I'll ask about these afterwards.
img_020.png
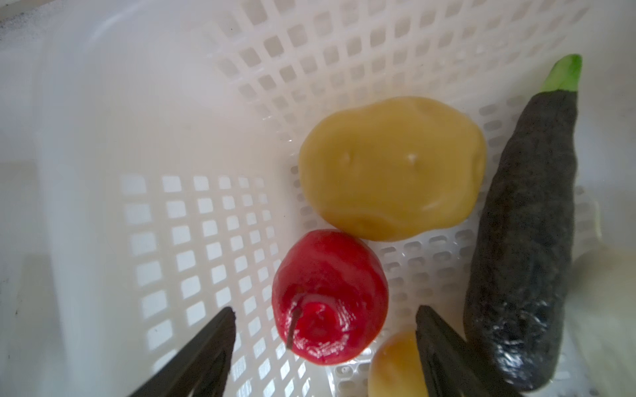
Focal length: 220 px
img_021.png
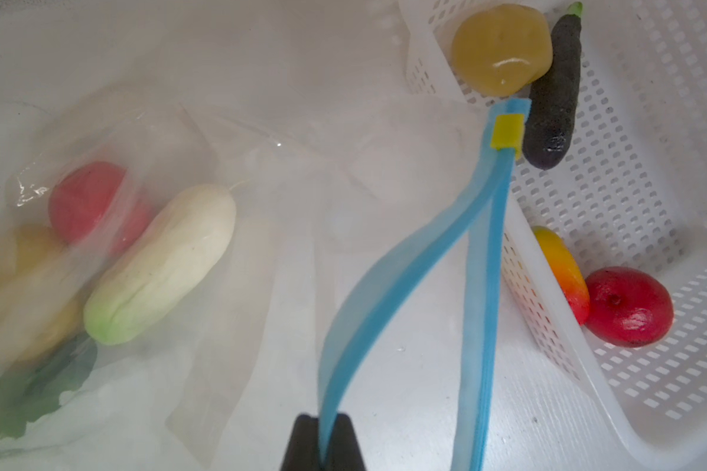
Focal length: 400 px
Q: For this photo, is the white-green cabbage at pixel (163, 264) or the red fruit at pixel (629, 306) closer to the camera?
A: the white-green cabbage
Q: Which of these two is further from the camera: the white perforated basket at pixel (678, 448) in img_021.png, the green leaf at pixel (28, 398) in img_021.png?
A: the green leaf
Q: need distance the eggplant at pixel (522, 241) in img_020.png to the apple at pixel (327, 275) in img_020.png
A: 9.1 cm
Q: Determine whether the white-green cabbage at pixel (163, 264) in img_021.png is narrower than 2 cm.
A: no
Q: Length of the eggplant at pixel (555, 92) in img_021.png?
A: 14.2 cm
